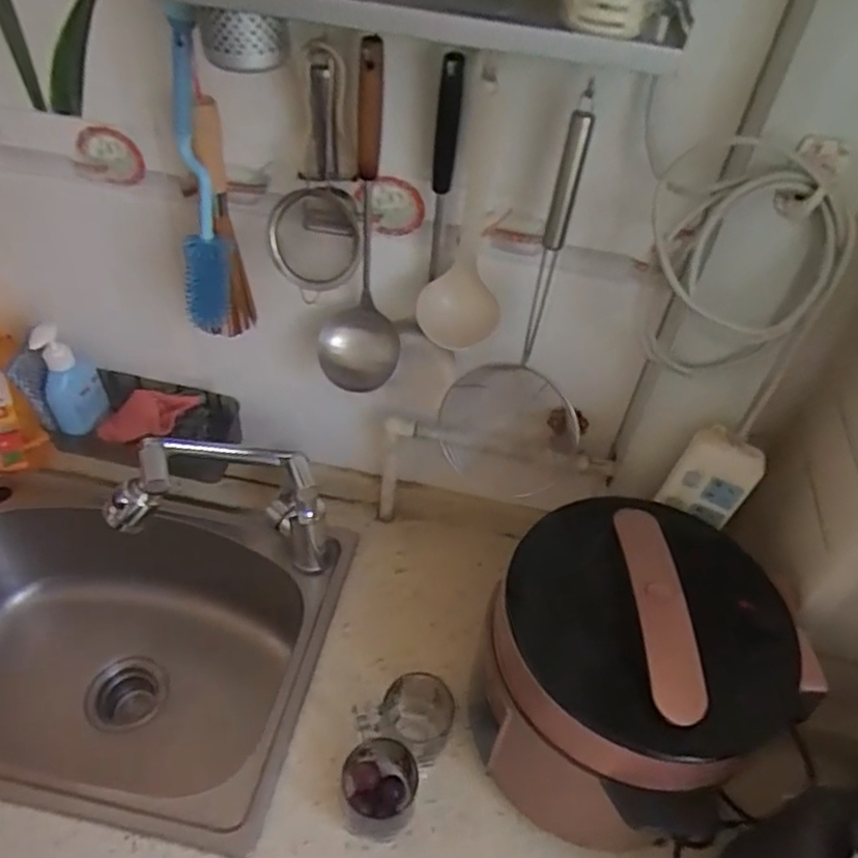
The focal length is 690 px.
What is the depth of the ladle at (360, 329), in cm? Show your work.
Opposite edges: (362, 39), (360, 393)
True size ≈ 34.2 cm
Apparent size = √((362 - 360)² + (393 - 39)²) = 354 px
Depth = focal length · true size / apparent size = 690 · 34.2 / 354 = 66.7 cm
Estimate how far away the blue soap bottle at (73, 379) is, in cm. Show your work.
Opposite edges: (44, 323), (88, 434)
True size ≈ 14.4 cm
Apparent size = √((88 - 44)² + (434 - 323)²) = 119 px
Depth = focal length · true size / apparent size = 690 · 14.4 / 119 = 83.5 cm
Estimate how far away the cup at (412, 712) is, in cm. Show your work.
Opposite edges: (420, 671), (420, 764)
True size ≈ 10.0 cm
Apparent size = 764 - 671 = 93 px
Depth = focal length · true size / apparent size = 690 · 10.0 / 93 = 74.2 cm
